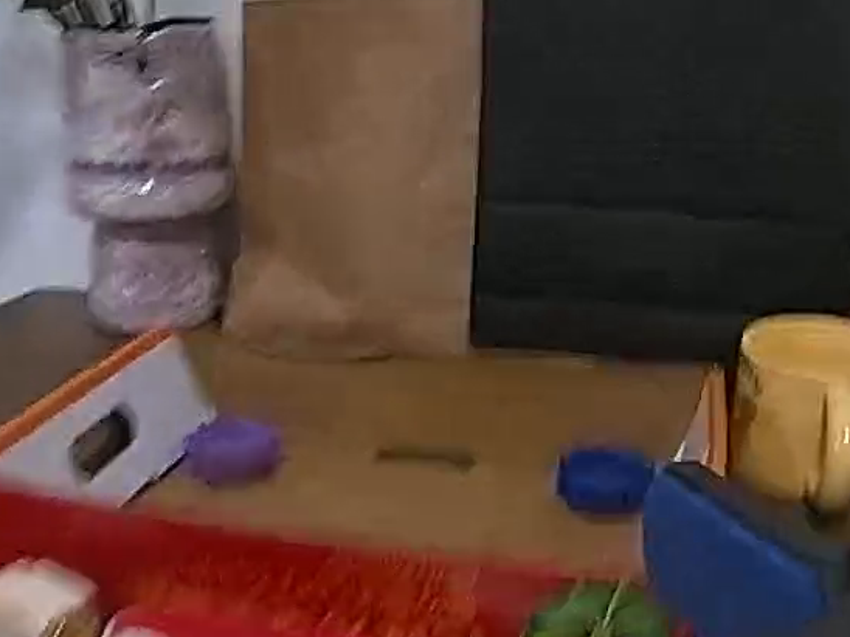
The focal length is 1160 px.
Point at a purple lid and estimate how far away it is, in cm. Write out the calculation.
Pixel: (233, 450)
Endpoints: (185, 451), (283, 451)
Span in the image = 283 - 185 = 98 px
Physical span: about 5.5 cm
Depth = focal length * physical span / span in the image = 1160 * 5.5 / 98 = 65.1 cm
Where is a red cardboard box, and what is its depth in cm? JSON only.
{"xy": [318, 591], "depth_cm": 44.1}
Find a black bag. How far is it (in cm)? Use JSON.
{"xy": [667, 126], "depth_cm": 69.7}
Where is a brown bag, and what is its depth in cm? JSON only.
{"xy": [357, 165], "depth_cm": 84.0}
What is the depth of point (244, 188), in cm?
91.2
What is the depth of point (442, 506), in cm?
59.9
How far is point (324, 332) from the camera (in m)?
0.86
